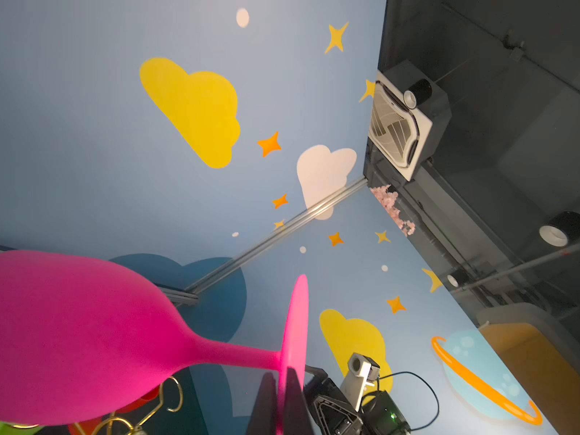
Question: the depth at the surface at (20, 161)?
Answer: about 37.0 centimetres

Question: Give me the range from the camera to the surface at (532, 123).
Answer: about 233.2 centimetres

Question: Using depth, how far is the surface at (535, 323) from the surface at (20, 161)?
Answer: about 321.5 centimetres

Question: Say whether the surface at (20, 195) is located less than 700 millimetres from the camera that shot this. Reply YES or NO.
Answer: YES

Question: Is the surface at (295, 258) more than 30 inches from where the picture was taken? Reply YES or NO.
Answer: YES

